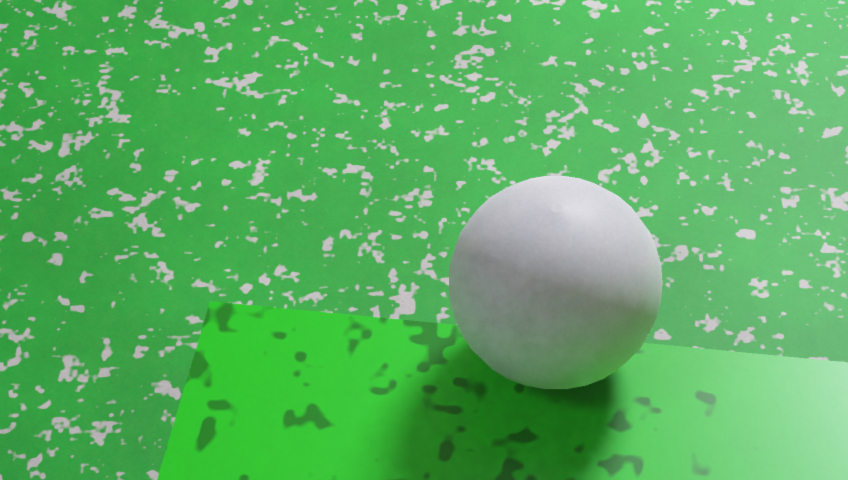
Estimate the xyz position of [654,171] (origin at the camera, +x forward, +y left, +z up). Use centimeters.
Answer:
(50.7, -5.7, 1.7)

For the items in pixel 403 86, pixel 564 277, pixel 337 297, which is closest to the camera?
pixel 564 277

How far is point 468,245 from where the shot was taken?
0.44 meters

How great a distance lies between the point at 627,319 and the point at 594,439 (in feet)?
0.11

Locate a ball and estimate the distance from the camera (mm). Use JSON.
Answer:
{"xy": [555, 282], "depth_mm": 427}

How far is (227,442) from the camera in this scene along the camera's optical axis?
452 mm

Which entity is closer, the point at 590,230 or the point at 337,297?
the point at 590,230

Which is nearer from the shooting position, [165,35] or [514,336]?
[514,336]

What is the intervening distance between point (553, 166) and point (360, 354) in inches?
2.99

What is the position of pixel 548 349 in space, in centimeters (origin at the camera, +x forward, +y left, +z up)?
(43.2, -2.6, -2.3)

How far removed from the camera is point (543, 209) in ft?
1.42

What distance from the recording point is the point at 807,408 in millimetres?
454

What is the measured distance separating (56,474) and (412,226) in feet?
0.35

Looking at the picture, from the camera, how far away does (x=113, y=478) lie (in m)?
0.45

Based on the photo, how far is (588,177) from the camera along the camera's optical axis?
19.92 inches

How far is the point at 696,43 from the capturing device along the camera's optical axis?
1.767ft

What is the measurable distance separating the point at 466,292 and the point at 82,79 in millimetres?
149

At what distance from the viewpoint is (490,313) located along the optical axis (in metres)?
0.43
